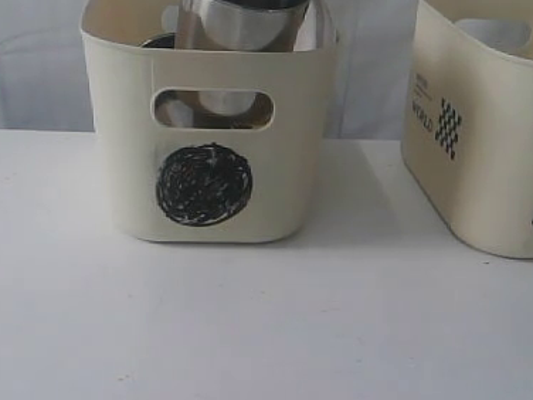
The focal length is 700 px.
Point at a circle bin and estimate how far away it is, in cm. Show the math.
Location: (186, 185)
Edges: (95, 118), (325, 118)
Span in pixels = 325 - 95 = 230 px
Actual span ≈ 15.4 cm
Depth = focal length × actual span / span in pixels = 700 × 15.4 / 230 = 46.9 cm
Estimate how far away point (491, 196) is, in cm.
48.9
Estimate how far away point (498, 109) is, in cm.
46.0
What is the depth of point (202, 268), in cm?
49.1
